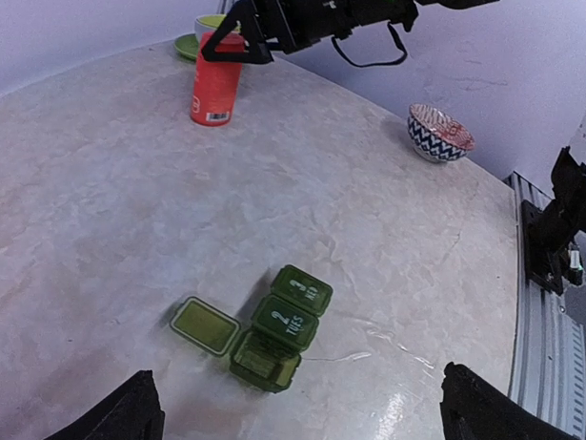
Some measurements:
**How far away does the spot at pixel (x=508, y=367) sit from the point where this was shot?
A) 1.09 meters
B) 0.52 meters
C) 0.25 meters**
C

**Check the photo: how much farther is the spot at pixel (x=379, y=19) than the spot at pixel (x=397, y=427)?
A) 0.11 meters
B) 0.07 meters**
B

**How far is the spot at pixel (x=186, y=307) from the spot at pixel (x=359, y=365)?
A) 0.08 meters
B) 0.13 meters
C) 0.05 meters**
B

**What is the Euclidean distance between the spot at pixel (x=379, y=19) and the spot at pixel (x=99, y=274)?
A) 0.51 meters
B) 0.81 meters
C) 0.32 meters**
C

